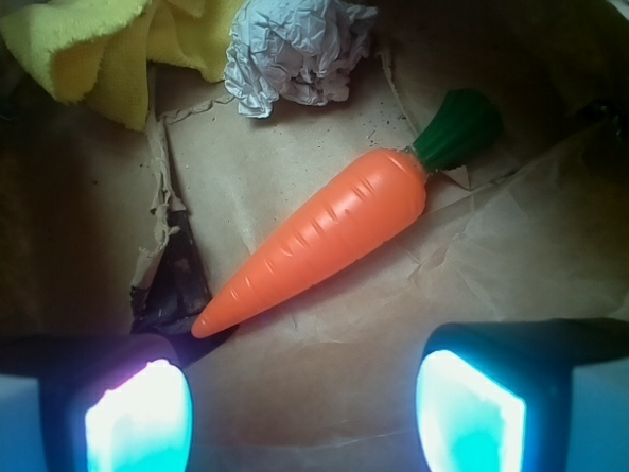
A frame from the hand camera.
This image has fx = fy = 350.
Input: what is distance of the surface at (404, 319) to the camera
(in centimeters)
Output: 10.5 centimeters
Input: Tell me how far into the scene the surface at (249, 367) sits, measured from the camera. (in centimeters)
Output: 10.6 centimeters
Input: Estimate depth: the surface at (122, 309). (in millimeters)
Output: 109 millimeters
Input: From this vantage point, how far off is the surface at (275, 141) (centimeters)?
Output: 11.3 centimeters
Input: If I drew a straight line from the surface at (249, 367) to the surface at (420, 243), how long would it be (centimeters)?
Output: 6.4 centimeters
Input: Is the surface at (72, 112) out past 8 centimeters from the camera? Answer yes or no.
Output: yes
